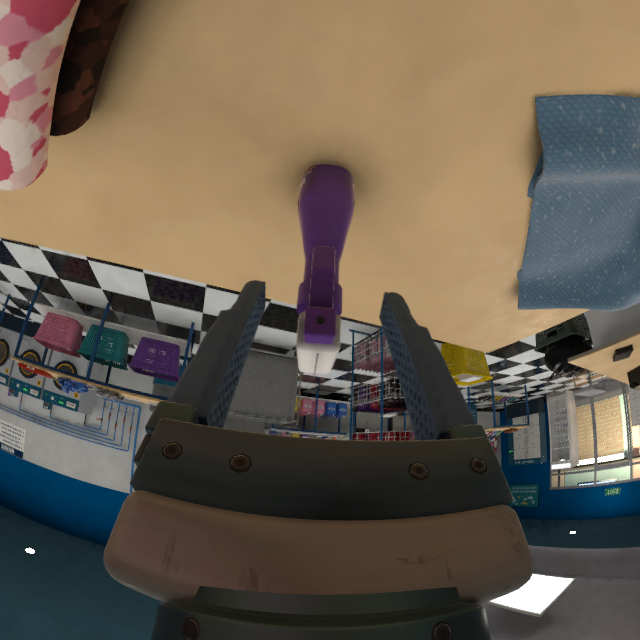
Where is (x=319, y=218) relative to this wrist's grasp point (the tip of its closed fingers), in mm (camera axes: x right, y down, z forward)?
(-3, -68, 58)

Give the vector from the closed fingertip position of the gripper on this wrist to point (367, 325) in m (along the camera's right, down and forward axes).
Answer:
(0.407, 0.059, 2.376)

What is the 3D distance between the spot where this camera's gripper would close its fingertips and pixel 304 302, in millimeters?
38

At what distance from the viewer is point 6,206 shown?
250 millimetres

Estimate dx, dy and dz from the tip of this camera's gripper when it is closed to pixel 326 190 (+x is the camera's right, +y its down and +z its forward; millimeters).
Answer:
(3, -96, 63)

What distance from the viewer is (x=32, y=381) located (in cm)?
296.7

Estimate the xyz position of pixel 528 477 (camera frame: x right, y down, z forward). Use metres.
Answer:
(5.862, 4.428, 6.103)

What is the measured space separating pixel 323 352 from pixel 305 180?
0.165m

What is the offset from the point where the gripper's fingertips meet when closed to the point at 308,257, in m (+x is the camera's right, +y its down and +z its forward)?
(-0.011, -0.036, 0.056)

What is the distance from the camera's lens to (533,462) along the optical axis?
5815 millimetres

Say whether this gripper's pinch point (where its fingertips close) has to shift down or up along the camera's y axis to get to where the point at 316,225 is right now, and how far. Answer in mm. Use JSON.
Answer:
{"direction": "up", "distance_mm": 62}

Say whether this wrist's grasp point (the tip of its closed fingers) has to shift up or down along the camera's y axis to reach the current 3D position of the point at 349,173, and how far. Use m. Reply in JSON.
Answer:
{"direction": "up", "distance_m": 0.123}

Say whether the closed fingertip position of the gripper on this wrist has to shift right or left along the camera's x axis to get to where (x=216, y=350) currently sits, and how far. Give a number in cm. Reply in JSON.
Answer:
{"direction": "left", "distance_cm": 3.9}

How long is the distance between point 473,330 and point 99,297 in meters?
3.018

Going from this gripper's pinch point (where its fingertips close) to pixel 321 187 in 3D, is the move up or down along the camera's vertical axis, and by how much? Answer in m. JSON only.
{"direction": "up", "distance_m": 0.099}

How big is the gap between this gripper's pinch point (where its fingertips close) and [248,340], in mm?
56

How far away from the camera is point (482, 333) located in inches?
23.10

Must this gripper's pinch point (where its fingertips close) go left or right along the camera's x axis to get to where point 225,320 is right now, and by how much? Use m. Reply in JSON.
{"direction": "left", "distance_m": 0.042}

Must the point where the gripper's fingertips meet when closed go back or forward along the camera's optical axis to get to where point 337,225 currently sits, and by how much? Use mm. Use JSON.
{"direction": "forward", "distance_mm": 59}
